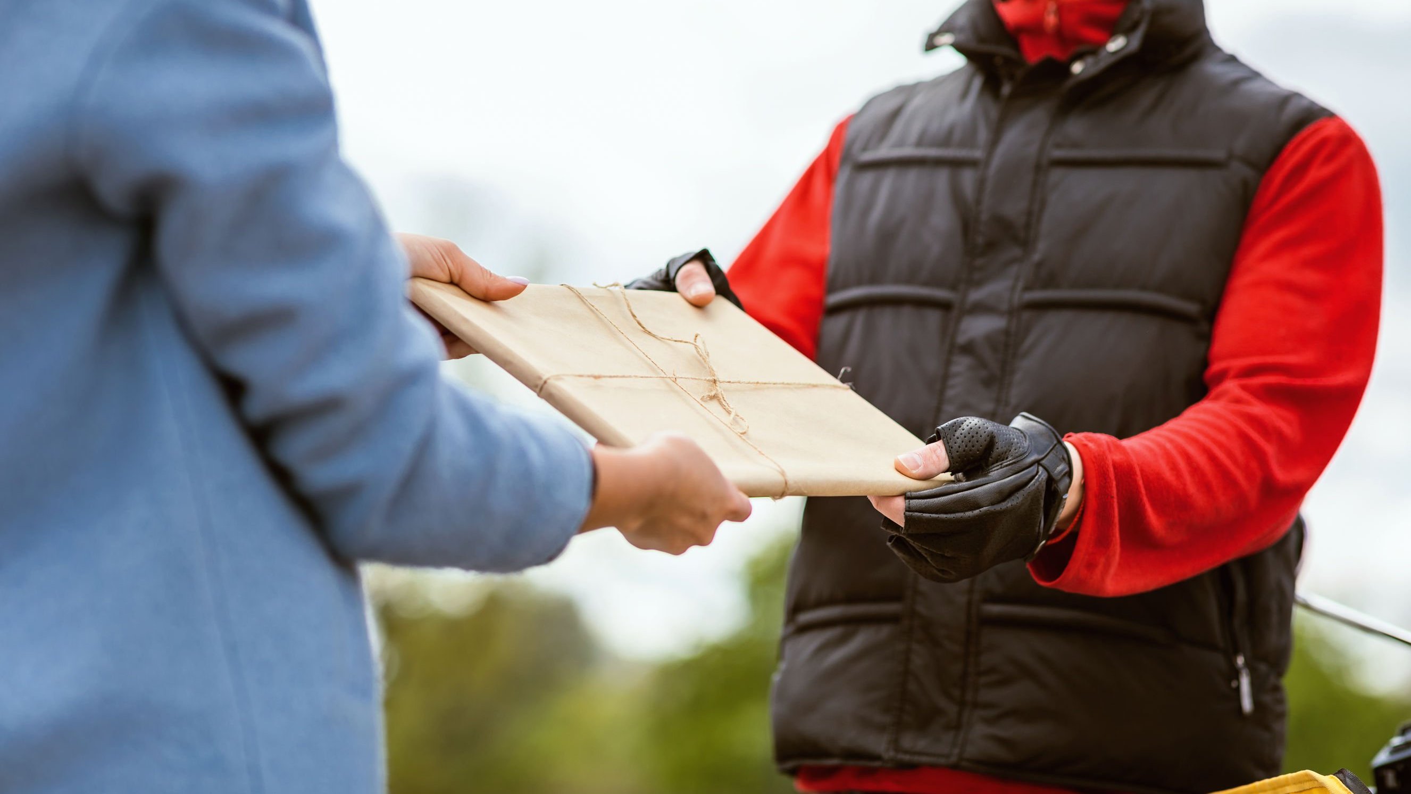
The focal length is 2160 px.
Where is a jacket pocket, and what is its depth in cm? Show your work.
Position in the image: (1239, 636)
Edges: (1232, 562), (1245, 715)
Span in the image = √((1245 - 1232)² + (715 - 562)²) = 154 px
True span ≈ 10.5 cm
Distance = focal length × true span / span in the image = 2160 × 10.5 / 154 = 147.3 cm
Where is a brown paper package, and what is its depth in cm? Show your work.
Position in the image: (686, 385)
Edges: (411, 287), (949, 478)
Span in the image = √((949 - 411)² + (478 - 287)²) = 571 px
True span ≈ 33.7 cm
Distance = focal length × true span / span in the image = 2160 × 33.7 / 571 = 127.5 cm
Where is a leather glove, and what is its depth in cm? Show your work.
Position in the image: (985, 499)
Edges: (912, 568), (1057, 431)
Span in the image = √((1057 - 912)² + (568 - 431)²) = 199 px
True span ≈ 12.1 cm
Distance = focal length × true span / span in the image = 2160 × 12.1 / 199 = 131.3 cm
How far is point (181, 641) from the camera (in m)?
0.944
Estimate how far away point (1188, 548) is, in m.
1.400
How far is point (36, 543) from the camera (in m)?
0.946
